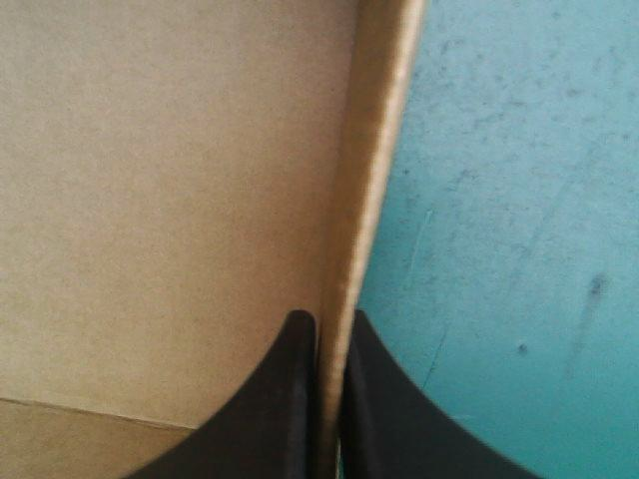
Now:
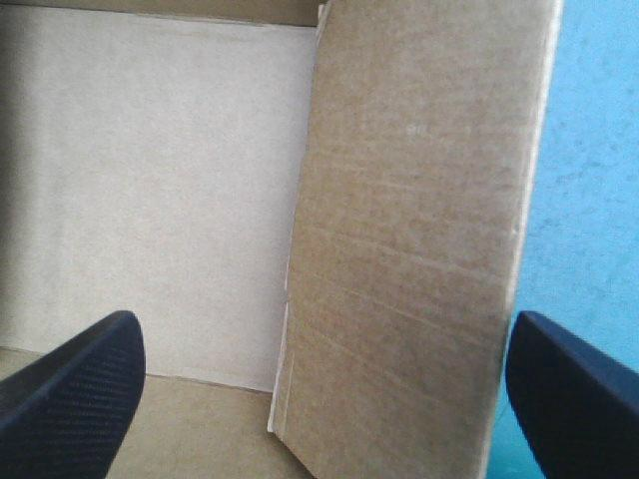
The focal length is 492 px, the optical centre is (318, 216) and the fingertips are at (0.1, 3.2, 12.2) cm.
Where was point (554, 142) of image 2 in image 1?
[471, 78]
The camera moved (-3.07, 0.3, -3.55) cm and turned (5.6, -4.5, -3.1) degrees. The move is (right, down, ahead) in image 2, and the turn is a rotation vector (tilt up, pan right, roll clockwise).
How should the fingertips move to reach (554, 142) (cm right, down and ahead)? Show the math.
Match in image 1: (471, 78)
Lens distortion: small
Corrected for the turn = (471, 78) rotated by (-5.6, 4.5, 3.1) degrees = (517, 135)
Disparity in x = 517 - 554 = -37 px
Pixels from centre = 517 - 318 = 199 px
Depth = (focal length * move right - pixels from centre * move ahead) / disparity = (492 * (-3.07) - 199 * (-3.55)) / (-37) = (-1510.44 - (-706.45)) / (-37) = -803.99 / (-37) = 21.7 cm
Right of the camera = (x - centre x) * depth / focal length = (554 - 318) * 21.7 / 492 = 10.4 cm
Down from the camera = (y - centre y) * depth / focal length = (142 - 216) * 21.7 / 492 = -3.3 cm
From the fingertips = (right, down, depth) - fingertips = (10.4, -3.3, 21.7) - (0.1, 3.2, 12.2) = (10.3, -6.5, 9.5) cm
Between the fingers? no
